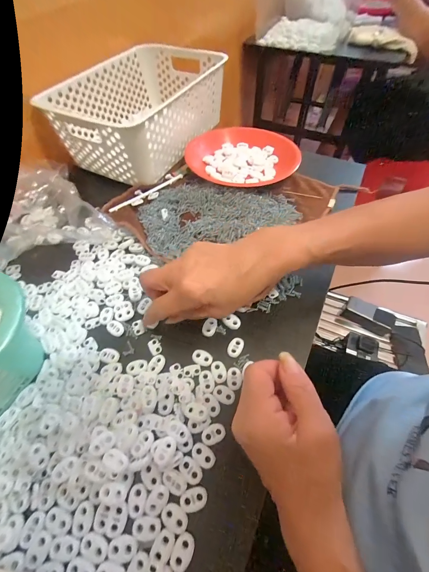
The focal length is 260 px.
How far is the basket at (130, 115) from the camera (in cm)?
48.0
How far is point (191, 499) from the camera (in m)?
0.21
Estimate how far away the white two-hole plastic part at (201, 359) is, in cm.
27.8
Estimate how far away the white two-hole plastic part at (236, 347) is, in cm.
28.4
